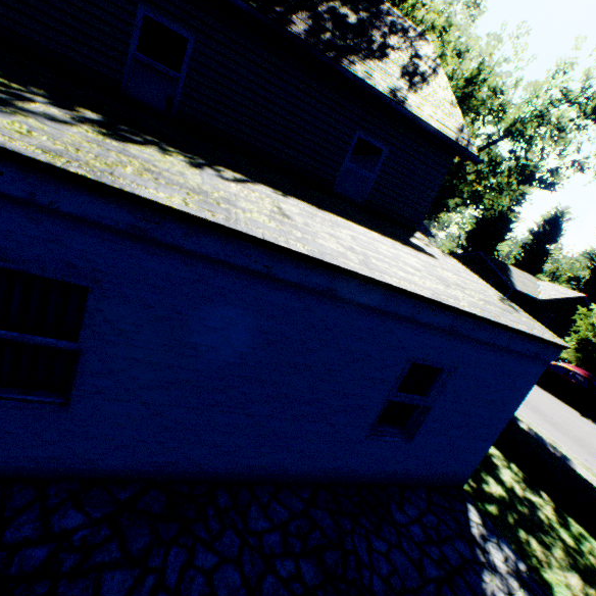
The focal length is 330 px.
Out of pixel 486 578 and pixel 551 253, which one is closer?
pixel 486 578

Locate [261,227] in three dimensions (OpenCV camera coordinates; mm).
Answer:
(-390, -765, 3569)

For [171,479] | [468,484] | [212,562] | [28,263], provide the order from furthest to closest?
[468,484], [171,479], [212,562], [28,263]

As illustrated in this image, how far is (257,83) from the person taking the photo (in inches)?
285

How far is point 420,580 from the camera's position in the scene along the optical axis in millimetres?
4330

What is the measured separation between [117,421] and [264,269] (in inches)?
96.2

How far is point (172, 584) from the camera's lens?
3.26 m

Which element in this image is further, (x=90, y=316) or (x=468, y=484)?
(x=468, y=484)

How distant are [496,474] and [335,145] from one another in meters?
8.83

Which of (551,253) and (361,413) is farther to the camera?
(551,253)

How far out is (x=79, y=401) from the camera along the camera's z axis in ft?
11.5

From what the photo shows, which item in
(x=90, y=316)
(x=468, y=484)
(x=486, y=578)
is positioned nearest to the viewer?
(x=90, y=316)

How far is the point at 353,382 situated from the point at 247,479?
6.91 ft

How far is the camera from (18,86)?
155 inches

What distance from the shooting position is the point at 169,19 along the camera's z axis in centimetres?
641

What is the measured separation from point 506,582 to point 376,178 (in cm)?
861

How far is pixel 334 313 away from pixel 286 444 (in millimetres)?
2110

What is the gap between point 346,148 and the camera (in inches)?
328

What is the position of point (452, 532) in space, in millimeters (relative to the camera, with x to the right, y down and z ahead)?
(2595, 3931, 5353)

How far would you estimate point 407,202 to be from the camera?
371 inches

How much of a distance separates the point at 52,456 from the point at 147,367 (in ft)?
4.93

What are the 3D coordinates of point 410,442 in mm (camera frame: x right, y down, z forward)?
(1934, 2478, 5513)

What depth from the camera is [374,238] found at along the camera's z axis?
5.91m
